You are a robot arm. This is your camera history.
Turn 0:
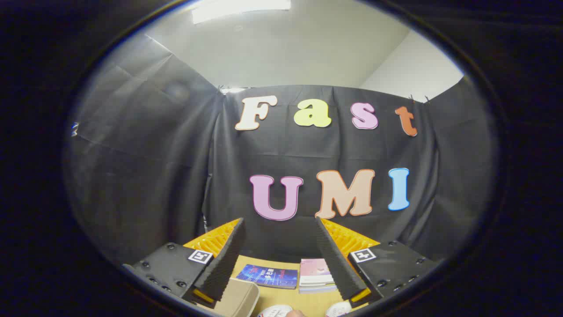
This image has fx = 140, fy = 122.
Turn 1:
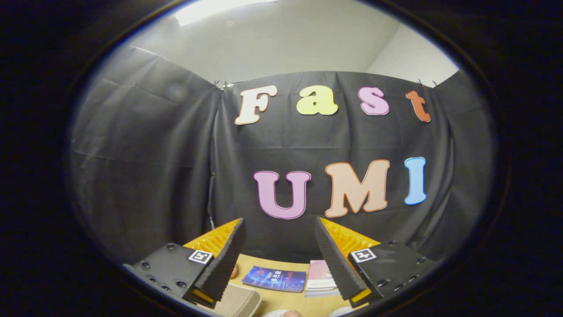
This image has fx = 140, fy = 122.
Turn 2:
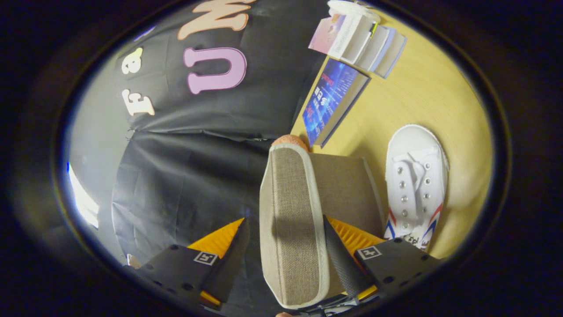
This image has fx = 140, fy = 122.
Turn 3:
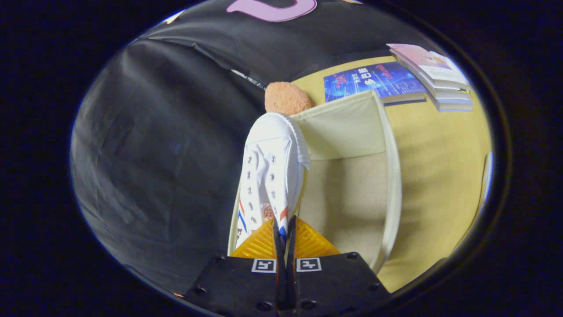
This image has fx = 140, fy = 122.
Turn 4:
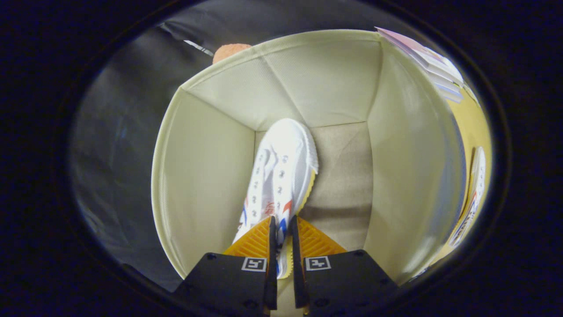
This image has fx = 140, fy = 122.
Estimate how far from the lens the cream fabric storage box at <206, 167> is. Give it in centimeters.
15.2 cm.
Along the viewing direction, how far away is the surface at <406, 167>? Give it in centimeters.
8.7 cm.
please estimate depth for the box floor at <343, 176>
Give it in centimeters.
21.0 cm.
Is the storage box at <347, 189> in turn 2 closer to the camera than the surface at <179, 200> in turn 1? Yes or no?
Yes.
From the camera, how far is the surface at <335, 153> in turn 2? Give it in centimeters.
34.4 cm.
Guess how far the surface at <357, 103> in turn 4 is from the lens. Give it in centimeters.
14.6 cm.
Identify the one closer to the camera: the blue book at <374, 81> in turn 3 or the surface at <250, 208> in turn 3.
The surface at <250, 208> in turn 3.
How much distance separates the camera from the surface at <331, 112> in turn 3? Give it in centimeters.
15.5 cm.
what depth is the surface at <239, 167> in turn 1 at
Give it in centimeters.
84.6 cm.
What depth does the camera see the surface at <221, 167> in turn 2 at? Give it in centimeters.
74.3 cm.
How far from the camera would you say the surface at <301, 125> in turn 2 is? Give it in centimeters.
59.0 cm.
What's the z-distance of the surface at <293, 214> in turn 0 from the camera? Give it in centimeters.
79.3 cm.
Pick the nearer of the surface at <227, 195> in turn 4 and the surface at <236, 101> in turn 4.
The surface at <236, 101> in turn 4.
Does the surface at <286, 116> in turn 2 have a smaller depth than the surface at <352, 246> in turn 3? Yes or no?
No.
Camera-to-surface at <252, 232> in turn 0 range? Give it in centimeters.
79.8 cm.
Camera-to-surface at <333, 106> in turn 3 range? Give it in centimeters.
14.5 cm.
